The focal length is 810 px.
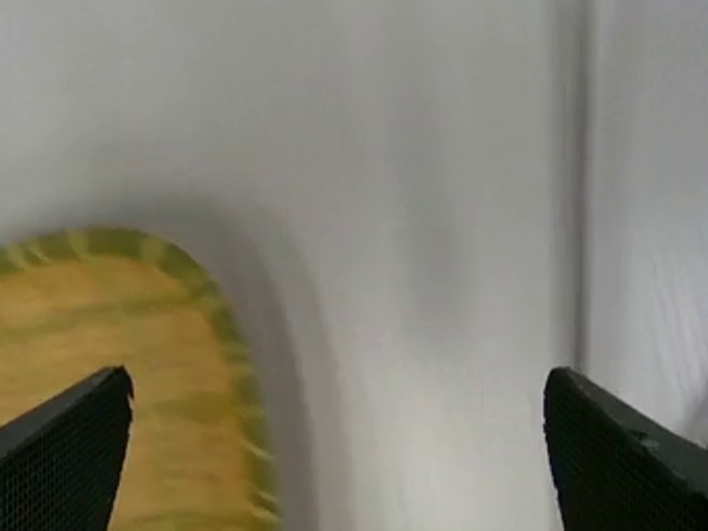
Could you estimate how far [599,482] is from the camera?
0.379ft

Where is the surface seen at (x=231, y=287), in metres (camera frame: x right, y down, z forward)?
(-0.051, 0.009, 0.338)

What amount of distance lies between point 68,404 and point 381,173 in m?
0.221

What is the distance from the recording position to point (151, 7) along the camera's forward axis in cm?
34.1

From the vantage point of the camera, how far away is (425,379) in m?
0.323

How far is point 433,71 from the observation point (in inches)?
12.53

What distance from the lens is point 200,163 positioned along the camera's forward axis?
0.339 metres

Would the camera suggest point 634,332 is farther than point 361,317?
No

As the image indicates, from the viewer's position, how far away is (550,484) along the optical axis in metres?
0.315

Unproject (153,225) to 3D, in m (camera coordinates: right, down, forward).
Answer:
(-0.086, -0.017, 0.344)

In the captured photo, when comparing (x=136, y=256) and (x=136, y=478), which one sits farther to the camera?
(x=136, y=478)

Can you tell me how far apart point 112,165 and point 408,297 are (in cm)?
14.0

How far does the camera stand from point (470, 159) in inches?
12.47

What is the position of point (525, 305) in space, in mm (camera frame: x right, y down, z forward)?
(67, 16, 314)

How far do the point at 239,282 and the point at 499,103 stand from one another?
5.03 inches

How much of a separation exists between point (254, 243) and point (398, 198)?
63 mm

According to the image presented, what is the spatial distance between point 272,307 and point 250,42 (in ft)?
0.361

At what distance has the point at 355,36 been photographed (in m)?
0.324

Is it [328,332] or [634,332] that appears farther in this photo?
[328,332]

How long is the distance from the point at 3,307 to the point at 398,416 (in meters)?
0.167

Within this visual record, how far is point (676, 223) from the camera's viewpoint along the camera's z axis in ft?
0.991
